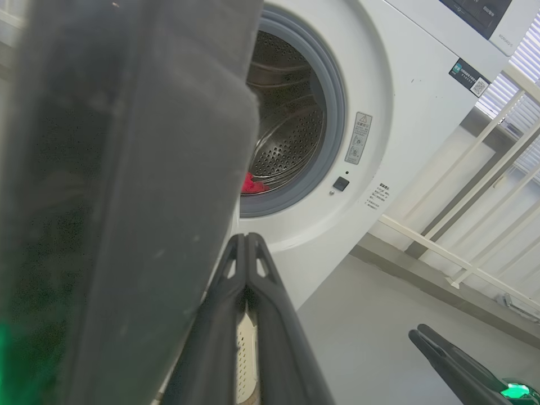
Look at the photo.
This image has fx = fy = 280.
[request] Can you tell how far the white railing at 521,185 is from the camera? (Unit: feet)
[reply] Around 4.0 feet.
